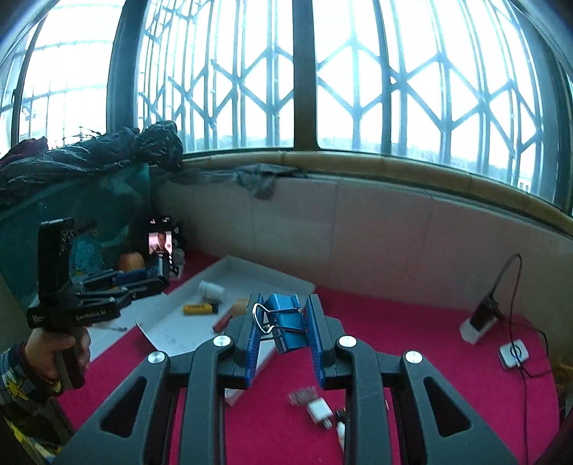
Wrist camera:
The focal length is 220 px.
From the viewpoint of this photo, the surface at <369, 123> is 516 mm away.
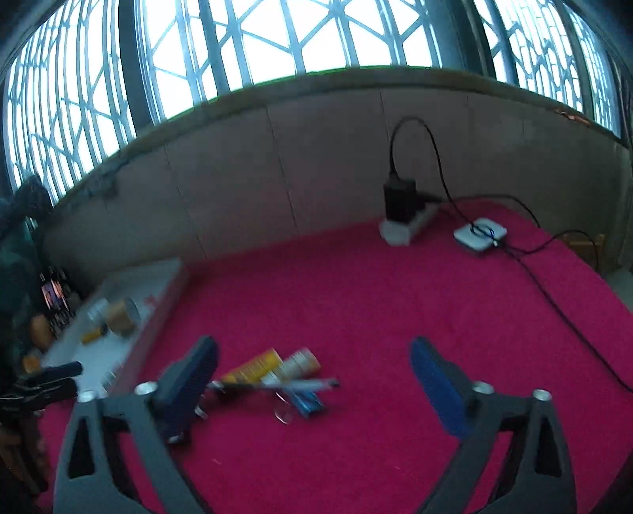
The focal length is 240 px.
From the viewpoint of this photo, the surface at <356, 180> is 410 mm away.
